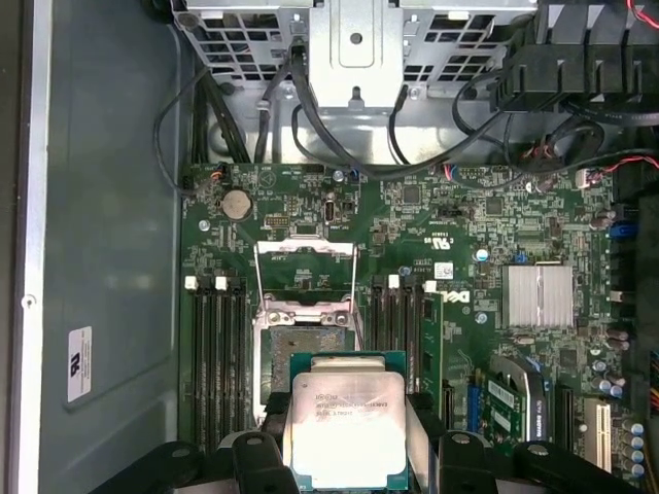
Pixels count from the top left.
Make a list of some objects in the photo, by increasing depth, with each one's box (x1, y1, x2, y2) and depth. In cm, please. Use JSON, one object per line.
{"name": "black cable", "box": [561, 98, 659, 128], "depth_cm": 20.6}
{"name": "black cable", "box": [290, 51, 372, 177], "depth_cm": 22.0}
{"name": "black cable", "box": [152, 68, 211, 197], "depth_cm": 24.8}
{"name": "black cable", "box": [451, 71, 505, 152], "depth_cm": 27.6}
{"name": "black memory slot", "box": [412, 284, 424, 393], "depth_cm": 28.0}
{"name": "black memory slot", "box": [192, 292, 203, 444], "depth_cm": 28.1}
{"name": "black memory slot", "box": [382, 288, 401, 350], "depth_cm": 28.1}
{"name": "black memory slot", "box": [206, 292, 218, 453], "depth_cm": 28.2}
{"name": "black memory slot", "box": [369, 284, 384, 351], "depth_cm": 28.2}
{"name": "black memory slot", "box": [232, 284, 246, 431], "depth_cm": 28.3}
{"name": "black memory slot", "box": [217, 292, 232, 436], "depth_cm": 28.4}
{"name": "black memory slot", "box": [195, 290, 209, 449], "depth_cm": 28.5}
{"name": "green computer motherboard", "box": [179, 165, 620, 456], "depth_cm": 28.6}
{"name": "black cable", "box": [387, 84, 410, 165], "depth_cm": 29.1}
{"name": "black cable", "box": [291, 105, 350, 173], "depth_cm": 29.7}
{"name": "black cable", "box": [200, 72, 251, 164], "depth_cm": 29.9}
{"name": "black cable", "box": [254, 60, 289, 164], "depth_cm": 30.4}

